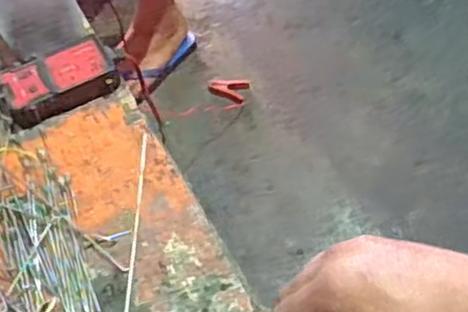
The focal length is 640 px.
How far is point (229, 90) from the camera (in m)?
1.22
